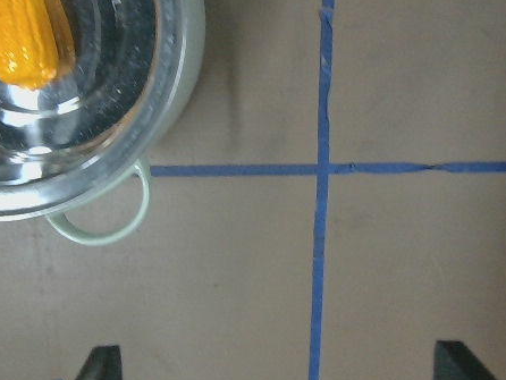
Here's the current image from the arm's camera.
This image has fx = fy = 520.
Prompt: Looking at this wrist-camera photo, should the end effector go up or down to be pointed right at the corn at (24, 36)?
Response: up

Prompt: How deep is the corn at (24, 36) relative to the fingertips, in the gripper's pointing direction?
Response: 19.5 centimeters

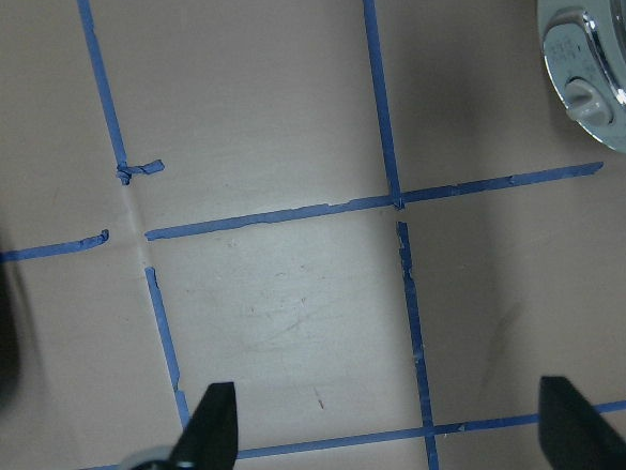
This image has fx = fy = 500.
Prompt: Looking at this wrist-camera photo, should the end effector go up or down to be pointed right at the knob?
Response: up

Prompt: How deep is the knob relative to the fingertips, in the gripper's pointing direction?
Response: 20.0 centimeters

